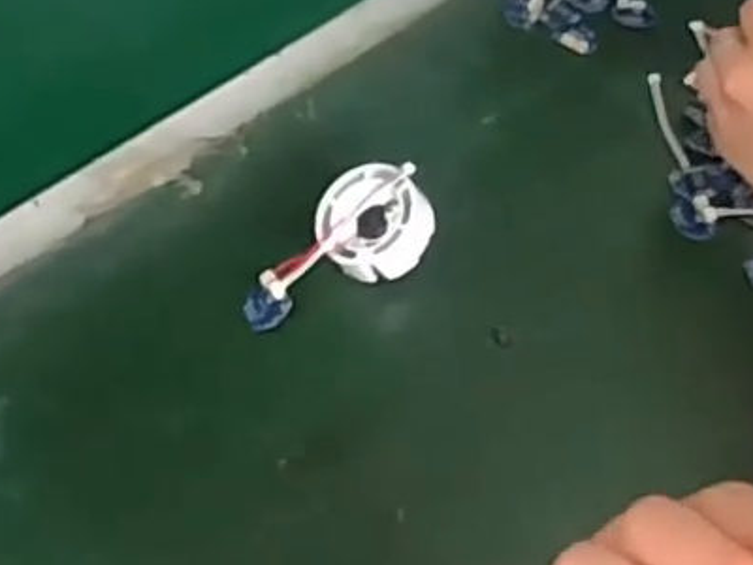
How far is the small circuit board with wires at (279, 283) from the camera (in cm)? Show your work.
Edges: (313, 244), (261, 334)
True span ≈ 5.1 cm
Apparent span = sqrt((313 - 261)^2 + (334 - 244)^2) = 104 px
Focal length ≈ 1100 px
Distance = focal length * true span / apparent span = 1100 * 5.1 / 104 = 53.9 cm
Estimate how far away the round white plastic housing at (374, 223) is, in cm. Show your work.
Edges: (374, 162), (374, 284)
True span ≈ 6.2 cm
Apparent span = 284 - 162 = 122 px
Distance = focal length * true span / apparent span = 1100 * 6.2 / 122 = 55.9 cm
